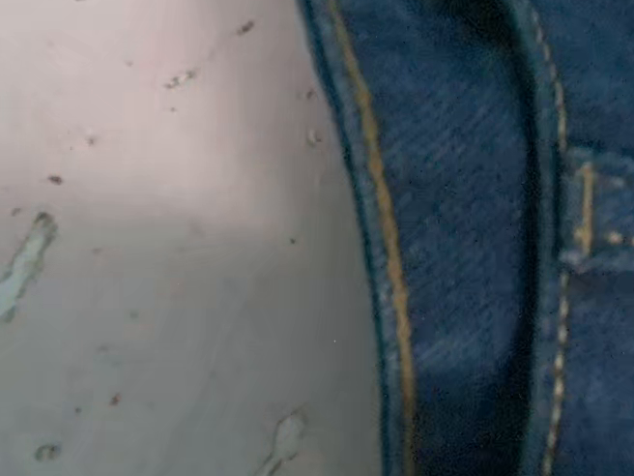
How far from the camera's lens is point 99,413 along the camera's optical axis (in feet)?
0.347

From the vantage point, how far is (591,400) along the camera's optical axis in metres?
0.077

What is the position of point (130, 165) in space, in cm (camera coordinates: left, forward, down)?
(2.7, 11.2, -1.0)

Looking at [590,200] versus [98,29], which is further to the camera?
[98,29]

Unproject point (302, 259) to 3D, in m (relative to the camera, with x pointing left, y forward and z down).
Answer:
(0.001, 0.111, 0.004)

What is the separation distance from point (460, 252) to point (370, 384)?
36 millimetres

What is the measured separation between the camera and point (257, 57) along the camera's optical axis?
116 millimetres

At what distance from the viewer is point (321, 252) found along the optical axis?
111 mm

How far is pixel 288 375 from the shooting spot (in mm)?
108

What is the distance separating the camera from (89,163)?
112mm

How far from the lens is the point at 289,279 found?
0.362ft

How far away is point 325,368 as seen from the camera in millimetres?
108

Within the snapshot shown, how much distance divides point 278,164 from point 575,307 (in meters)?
0.056

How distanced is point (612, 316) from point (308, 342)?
5.0 centimetres

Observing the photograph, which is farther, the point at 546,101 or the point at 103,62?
the point at 103,62

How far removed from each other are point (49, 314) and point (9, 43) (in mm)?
39

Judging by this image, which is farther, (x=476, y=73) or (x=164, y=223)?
(x=164, y=223)

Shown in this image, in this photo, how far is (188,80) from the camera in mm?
114

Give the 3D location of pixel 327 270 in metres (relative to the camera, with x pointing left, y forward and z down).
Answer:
(-0.003, 0.111, 0.005)
